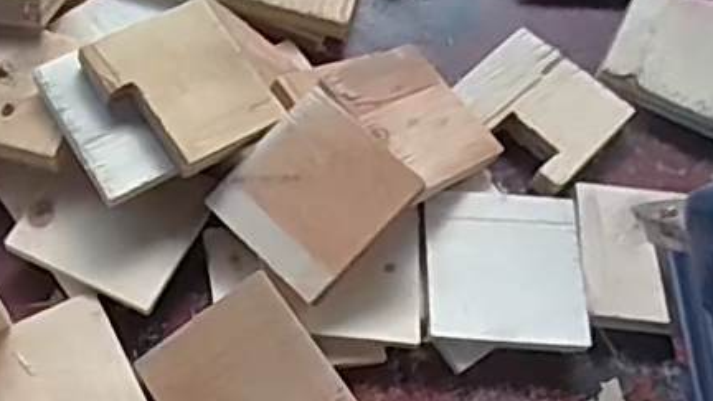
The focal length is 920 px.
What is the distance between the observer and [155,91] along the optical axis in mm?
493

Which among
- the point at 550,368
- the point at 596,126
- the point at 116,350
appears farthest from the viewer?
the point at 596,126

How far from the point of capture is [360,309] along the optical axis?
1.670ft

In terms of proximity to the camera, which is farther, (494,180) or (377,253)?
(494,180)

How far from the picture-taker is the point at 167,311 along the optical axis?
509 millimetres

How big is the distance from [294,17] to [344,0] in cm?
3.4

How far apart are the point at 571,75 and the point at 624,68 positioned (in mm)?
39

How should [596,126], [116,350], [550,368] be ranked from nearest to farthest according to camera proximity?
[116,350] → [550,368] → [596,126]

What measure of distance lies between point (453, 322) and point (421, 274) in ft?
0.105

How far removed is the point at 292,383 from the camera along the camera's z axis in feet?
1.519

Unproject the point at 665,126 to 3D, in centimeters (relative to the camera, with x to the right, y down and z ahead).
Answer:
(19.7, -4.7, 61.7)

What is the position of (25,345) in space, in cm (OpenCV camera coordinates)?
(-17.7, 7.8, 47.5)

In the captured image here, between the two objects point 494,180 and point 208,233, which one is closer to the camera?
point 208,233

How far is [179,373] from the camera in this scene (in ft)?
1.546

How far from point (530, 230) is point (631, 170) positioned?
0.315ft

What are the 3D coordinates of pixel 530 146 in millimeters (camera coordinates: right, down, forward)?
(106, -33, 582)

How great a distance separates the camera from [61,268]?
19.35 inches

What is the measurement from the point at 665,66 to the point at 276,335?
0.320m

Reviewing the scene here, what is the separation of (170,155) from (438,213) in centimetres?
15.7

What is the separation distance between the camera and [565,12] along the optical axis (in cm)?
64.9

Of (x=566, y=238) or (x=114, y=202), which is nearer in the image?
(x=114, y=202)

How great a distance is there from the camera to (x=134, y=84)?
493mm

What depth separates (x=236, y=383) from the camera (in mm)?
465
